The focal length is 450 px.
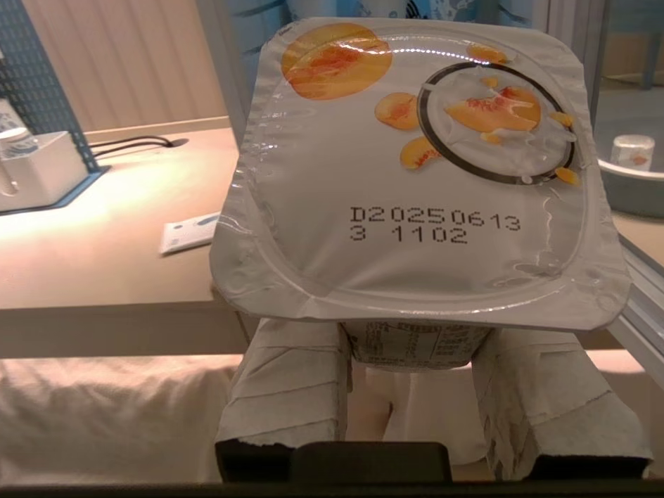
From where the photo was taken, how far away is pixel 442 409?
0.764 meters

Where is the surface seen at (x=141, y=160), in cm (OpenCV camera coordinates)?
(-42.6, -19.8, 106.4)

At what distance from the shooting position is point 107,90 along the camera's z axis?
1.182 metres

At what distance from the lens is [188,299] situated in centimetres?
57.3

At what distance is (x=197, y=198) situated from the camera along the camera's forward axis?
2.720 ft

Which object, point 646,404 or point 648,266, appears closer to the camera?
point 648,266

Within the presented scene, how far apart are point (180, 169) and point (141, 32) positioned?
1.252 ft

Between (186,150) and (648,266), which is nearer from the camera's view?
(648,266)

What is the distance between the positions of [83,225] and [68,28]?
0.584 metres

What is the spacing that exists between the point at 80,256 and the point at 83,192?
0.958ft

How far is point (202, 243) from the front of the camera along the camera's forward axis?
0.680m

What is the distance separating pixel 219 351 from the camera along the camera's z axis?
0.626 meters

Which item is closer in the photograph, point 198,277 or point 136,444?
point 198,277

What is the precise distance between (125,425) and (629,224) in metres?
0.937

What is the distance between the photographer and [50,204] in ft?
2.992

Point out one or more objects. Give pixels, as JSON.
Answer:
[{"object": "cup", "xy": [416, 171]}]

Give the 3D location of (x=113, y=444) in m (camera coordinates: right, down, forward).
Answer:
(-0.432, 0.388, 0.941)

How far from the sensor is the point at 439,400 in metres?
0.759
